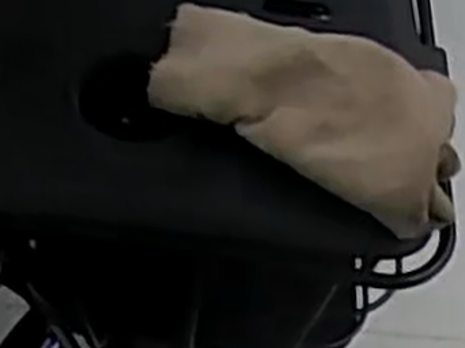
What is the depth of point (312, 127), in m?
0.612
